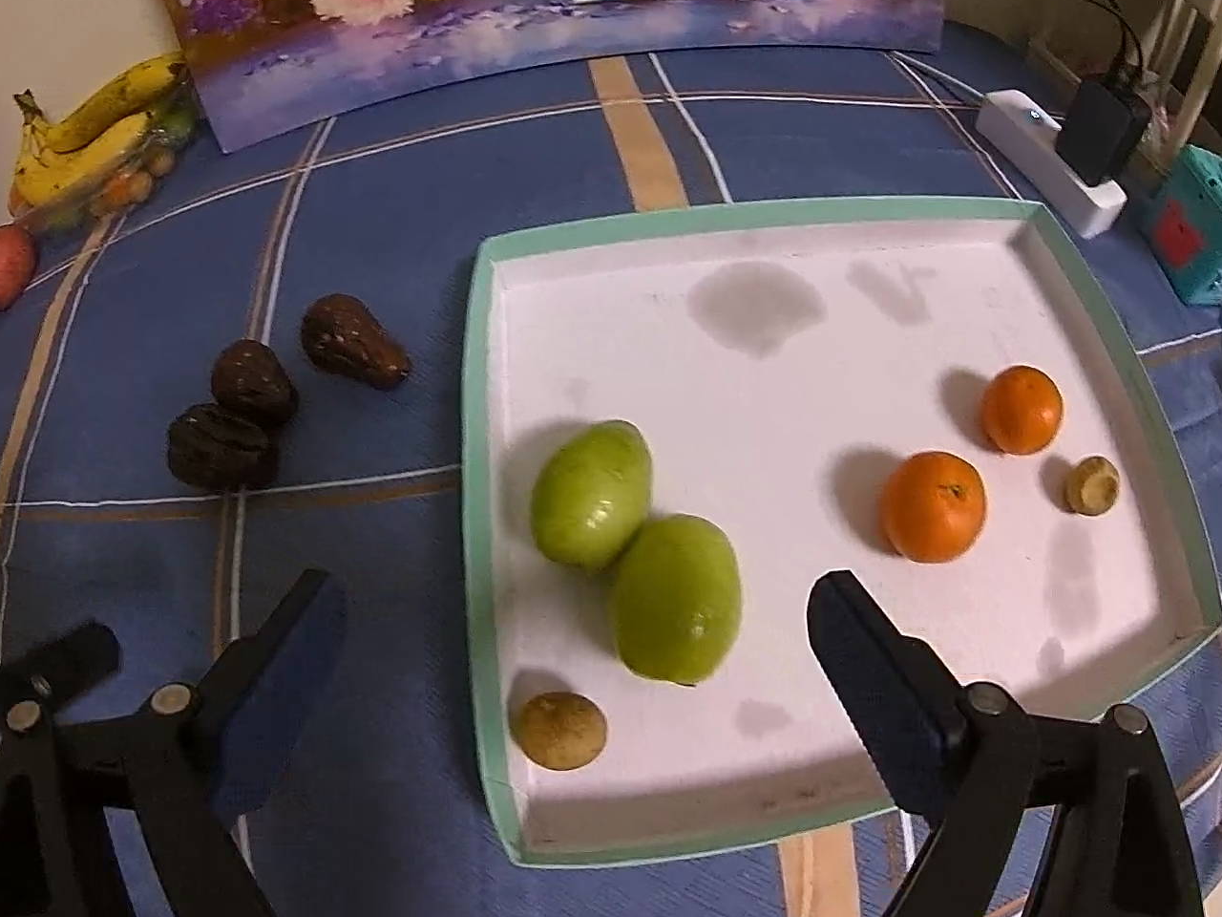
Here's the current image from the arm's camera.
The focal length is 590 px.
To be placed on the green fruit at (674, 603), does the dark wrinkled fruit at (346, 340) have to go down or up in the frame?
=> Down
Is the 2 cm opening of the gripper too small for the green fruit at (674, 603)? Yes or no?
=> Yes
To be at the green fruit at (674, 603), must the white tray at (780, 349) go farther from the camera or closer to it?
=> Closer
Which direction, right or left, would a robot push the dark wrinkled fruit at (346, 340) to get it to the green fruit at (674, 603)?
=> Right
